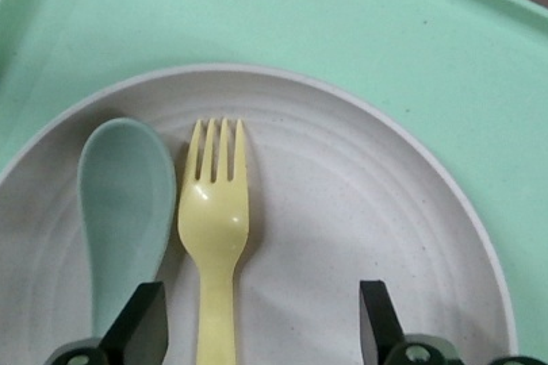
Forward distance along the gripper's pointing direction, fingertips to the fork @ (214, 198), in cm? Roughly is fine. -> 4
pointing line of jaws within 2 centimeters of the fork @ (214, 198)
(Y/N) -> N.
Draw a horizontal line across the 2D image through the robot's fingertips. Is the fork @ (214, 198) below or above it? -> Above.
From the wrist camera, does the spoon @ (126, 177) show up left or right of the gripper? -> left
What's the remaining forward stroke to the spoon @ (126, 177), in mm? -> 38
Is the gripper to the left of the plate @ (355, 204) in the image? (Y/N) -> Y.
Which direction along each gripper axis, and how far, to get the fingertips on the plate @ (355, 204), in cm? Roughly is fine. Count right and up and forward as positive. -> [3, 2, 4]
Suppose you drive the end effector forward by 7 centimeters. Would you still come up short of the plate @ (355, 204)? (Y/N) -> N.
